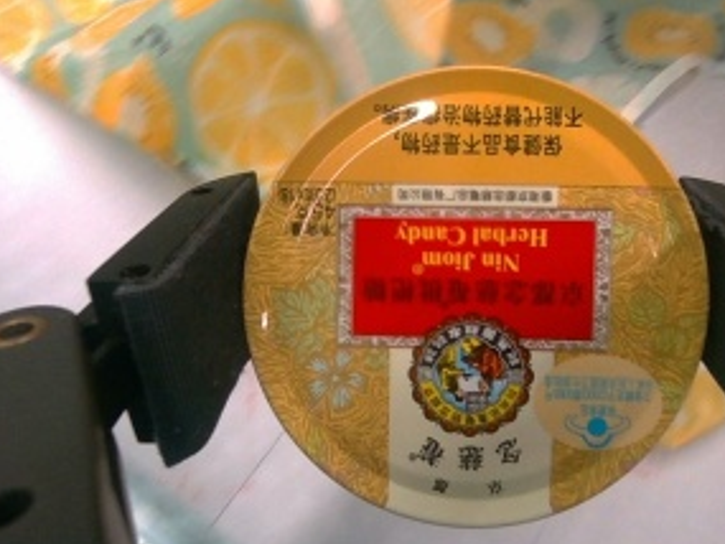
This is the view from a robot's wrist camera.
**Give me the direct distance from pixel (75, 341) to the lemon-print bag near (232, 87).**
14.3 centimeters

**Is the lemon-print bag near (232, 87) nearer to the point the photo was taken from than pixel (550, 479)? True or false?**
false

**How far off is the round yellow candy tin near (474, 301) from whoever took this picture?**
7.5 centimeters

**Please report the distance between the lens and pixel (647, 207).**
7.3 centimeters

